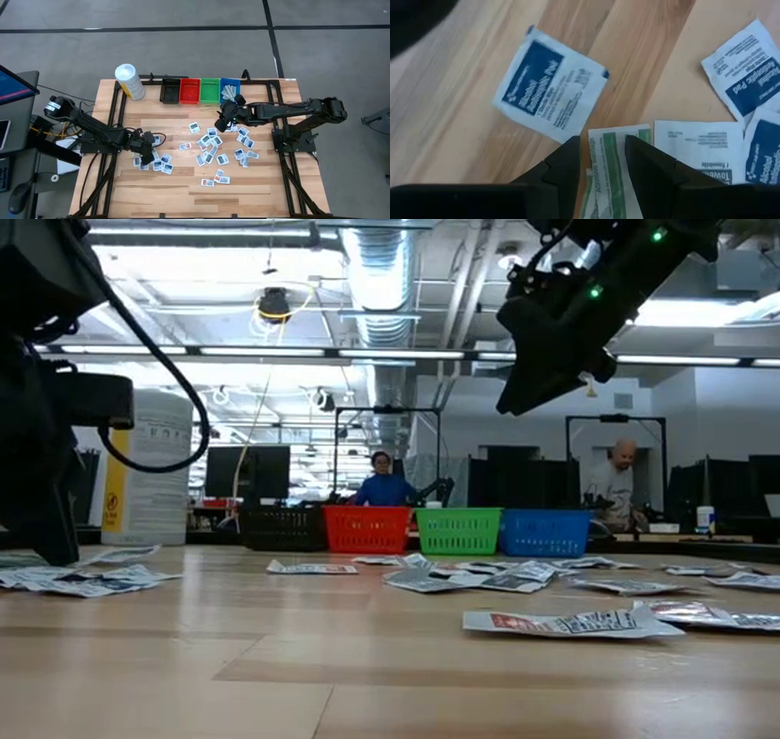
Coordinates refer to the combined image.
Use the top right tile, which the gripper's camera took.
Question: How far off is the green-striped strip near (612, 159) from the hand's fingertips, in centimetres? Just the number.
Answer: 0.9

